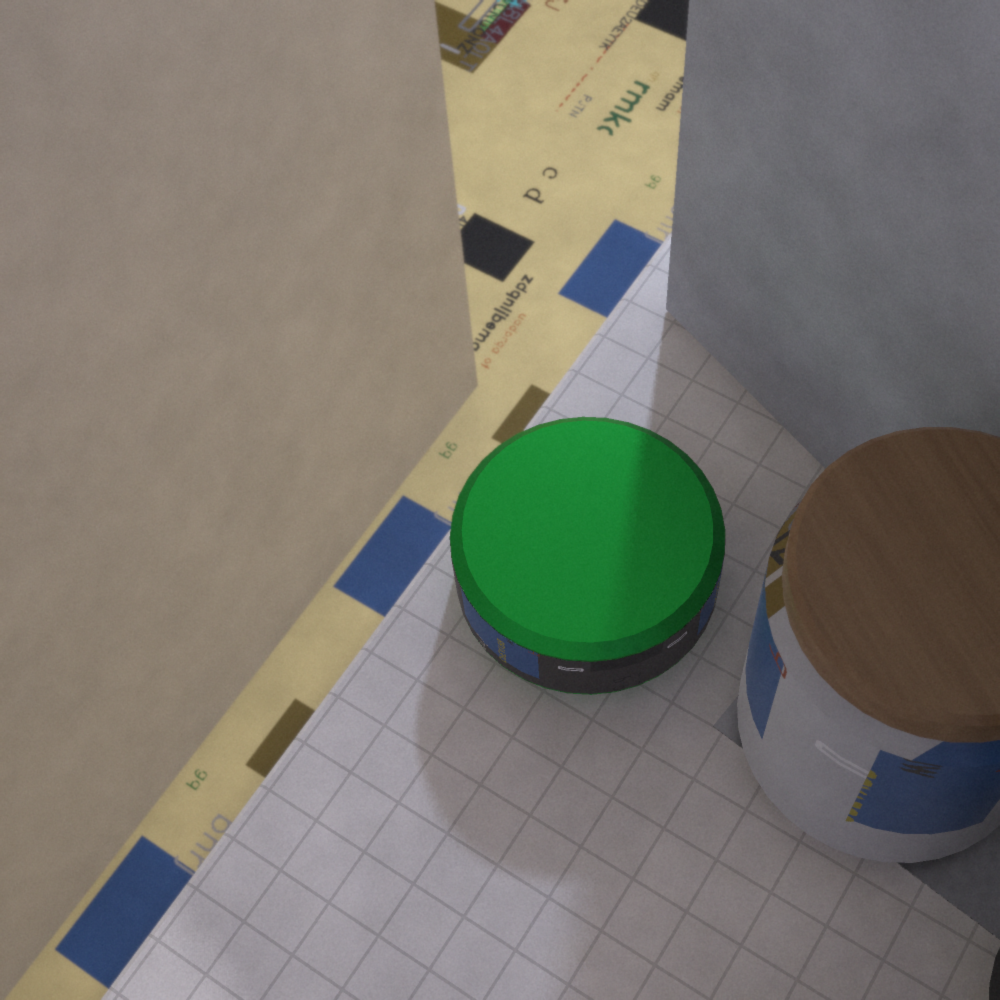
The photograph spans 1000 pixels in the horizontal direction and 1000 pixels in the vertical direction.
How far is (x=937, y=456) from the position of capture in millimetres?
386

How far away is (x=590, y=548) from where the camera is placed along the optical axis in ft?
1.516

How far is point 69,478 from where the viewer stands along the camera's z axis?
2.726 feet

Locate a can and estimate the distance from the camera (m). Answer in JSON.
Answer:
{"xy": [587, 554], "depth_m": 0.461}

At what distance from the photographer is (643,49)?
1.480 m

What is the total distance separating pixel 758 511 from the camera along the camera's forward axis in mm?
505

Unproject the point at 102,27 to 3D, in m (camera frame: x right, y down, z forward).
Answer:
(-0.179, -0.213, 0.684)

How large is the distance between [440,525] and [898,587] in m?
0.878

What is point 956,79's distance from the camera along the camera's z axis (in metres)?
0.347

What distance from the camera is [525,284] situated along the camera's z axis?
1.349 m

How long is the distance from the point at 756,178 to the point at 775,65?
4.6cm

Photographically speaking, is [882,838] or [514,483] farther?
[514,483]

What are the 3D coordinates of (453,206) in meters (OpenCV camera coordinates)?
(-0.033, -0.210, 1.089)

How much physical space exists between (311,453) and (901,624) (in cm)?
75.4

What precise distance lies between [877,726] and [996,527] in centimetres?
5.8

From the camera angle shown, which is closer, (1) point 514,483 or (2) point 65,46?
(1) point 514,483

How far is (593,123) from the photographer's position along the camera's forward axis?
1.437 metres

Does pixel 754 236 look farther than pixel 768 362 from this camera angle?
No
